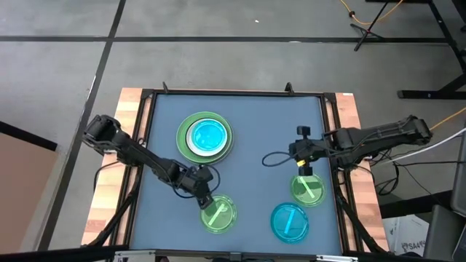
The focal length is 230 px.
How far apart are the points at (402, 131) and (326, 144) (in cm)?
21.4
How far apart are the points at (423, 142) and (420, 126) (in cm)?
4.8
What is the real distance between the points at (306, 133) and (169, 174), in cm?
50.1
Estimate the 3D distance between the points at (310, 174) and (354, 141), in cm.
21.0
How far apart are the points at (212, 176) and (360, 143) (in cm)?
50.9
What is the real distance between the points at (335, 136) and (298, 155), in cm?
13.9
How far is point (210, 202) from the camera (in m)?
0.84
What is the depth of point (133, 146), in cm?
69.1
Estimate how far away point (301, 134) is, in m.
0.84
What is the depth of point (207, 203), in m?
0.83
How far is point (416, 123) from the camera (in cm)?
72.7
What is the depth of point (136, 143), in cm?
69.6
